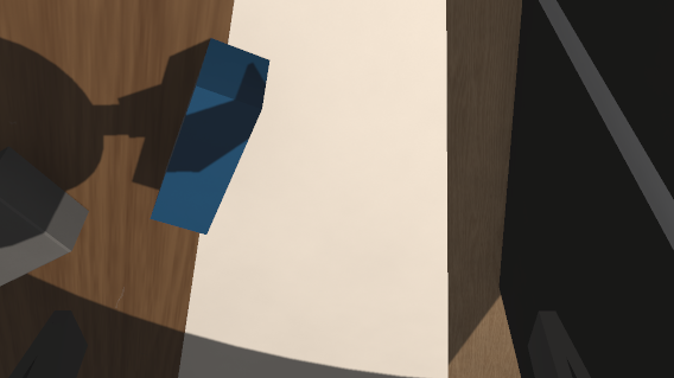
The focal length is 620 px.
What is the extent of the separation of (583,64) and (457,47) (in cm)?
36.1

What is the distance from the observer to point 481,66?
3.549 ft

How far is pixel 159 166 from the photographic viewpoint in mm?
322

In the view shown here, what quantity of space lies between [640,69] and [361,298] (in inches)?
14.47

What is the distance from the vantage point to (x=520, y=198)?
1154 millimetres

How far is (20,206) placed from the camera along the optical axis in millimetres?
304

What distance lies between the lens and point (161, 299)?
1.300 ft

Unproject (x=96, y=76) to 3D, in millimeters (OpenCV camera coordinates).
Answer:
(-110, -52, 286)

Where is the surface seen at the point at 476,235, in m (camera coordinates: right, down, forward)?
(0.309, 0.103, 1.370)

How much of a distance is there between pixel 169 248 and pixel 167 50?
13.2 centimetres

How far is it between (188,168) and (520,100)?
906 mm

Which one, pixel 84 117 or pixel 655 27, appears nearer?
pixel 84 117

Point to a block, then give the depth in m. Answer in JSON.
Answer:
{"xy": [211, 136], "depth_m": 0.261}

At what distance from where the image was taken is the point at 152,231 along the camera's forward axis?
35.5 centimetres

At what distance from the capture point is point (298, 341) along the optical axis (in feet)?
1.407

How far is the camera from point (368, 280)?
38.4 centimetres

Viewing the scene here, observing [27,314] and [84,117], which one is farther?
[27,314]

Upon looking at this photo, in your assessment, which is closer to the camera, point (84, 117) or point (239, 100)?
point (239, 100)
